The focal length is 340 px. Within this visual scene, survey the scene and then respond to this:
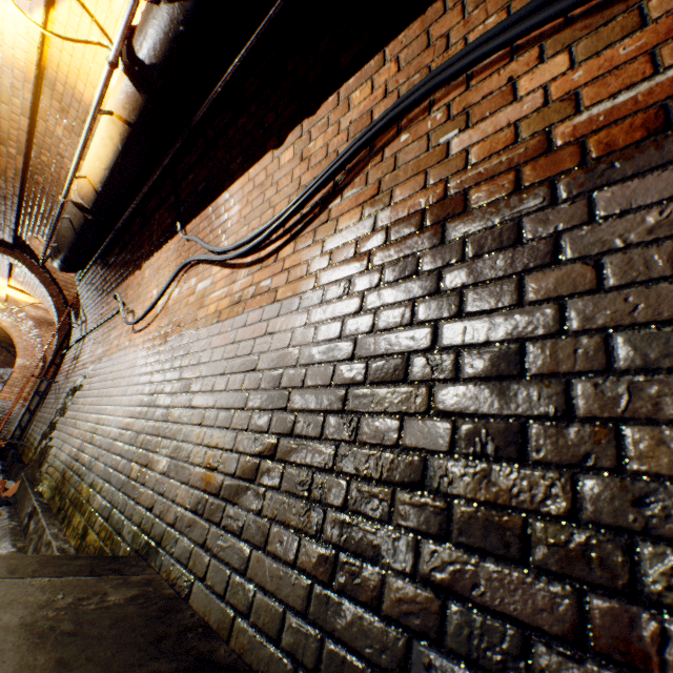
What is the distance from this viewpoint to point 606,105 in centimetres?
87

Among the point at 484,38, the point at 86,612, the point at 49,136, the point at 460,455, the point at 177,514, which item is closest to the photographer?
the point at 460,455

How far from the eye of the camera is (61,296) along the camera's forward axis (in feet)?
27.1

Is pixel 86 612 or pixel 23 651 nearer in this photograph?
pixel 23 651

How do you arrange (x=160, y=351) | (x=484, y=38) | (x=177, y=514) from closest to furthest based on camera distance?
(x=484, y=38), (x=177, y=514), (x=160, y=351)

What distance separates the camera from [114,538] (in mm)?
1964

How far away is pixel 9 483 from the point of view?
476cm

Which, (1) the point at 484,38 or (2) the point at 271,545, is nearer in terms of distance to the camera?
(2) the point at 271,545

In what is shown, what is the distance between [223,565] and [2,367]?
30.2 meters

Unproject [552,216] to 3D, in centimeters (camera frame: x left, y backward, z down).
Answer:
(-56, -87, -31)

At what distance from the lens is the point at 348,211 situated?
1553 mm

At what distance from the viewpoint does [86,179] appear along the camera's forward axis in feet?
10.5

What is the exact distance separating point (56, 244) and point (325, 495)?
5.42 m

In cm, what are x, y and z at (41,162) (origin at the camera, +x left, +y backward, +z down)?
(428, -489, -253)

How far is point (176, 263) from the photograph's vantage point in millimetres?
3387

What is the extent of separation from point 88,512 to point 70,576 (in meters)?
1.48

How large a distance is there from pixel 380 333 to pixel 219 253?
6.33 feet

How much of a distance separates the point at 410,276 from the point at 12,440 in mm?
8939

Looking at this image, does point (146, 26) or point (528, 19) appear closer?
point (528, 19)

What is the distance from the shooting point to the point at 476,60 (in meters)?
1.20

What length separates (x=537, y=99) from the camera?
3.38 feet

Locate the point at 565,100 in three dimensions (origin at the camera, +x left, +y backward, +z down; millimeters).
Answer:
(-653, -961, -675)

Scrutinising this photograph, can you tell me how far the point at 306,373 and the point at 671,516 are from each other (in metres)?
1.03
